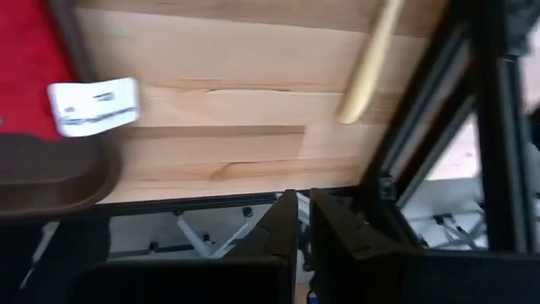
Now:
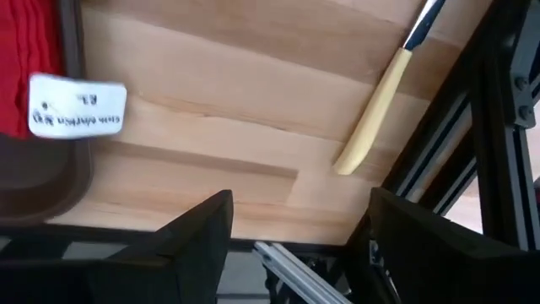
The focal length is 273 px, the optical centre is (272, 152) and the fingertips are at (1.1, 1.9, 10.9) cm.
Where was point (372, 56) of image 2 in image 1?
[364, 6]
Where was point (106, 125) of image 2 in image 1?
[124, 115]
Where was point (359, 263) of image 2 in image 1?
[372, 200]
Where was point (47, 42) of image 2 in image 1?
[54, 54]
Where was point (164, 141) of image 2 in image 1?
[177, 119]
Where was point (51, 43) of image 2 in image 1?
[57, 54]
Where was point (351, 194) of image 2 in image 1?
[359, 139]
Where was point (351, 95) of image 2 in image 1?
[348, 46]
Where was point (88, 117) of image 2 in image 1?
[107, 113]
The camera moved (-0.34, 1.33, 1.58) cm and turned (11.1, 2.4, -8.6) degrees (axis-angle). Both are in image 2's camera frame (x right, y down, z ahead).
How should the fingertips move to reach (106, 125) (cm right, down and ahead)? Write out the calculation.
In image 1: (124, 115)
Lens distortion: small
Corrected for the turn = (124, 115) rotated by (-11.1, -2.4, 8.6) degrees = (115, 145)
Shift in y = 145 - 125 = 20 px
Pixels from centre = 145 - 152 = -7 px
Depth = (focal length * move down - pixels from centre * move ahead) / shift = (273 * 1.33 - (-7) * 1.58) / 20 = (363.09 - (-11.06)) / 20 = 374.15 / 20 = 18.7 cm
Right of the camera = (x - centre x) * depth / focal length = (106 - 272) * 18.7 / 273 = -11.4 cm
Down from the camera = (y - centre y) * depth / focal length = (125 - 152) * 18.7 / 273 = -1.8 cm
Offset = (right, down, depth) - fingertips = (-11.4, -1.8, 18.7) - (1.1, 1.9, 10.9) = (-12.5, -3.7, 7.8) cm
Between the fingers? no
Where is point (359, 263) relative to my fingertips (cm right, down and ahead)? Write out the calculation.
In image 1: (372, 200)
Lens distortion: small
Corrected for the turn = (372, 200) rotated by (-11.1, -2.4, 8.6) degrees = (352, 271)
Shift in y = 271 - 263 = 8 px, too small to triangulate
Depth by eye ≈ 29.0 cm
Right of the camera = (x - centre x) * depth / focal length = (359 - 272) * 29.0 / 273 = 9.2 cm
Down from the camera = (y - centre y) * depth / focal length = (263 - 152) * 29.0 / 273 = 11.8 cm
Offset = (right, down, depth) - fingertips = (9.2, 11.8, 29.0) - (1.1, 1.9, 10.9) = (8.1, 9.9, 18.1) cm
Between the fingers? no
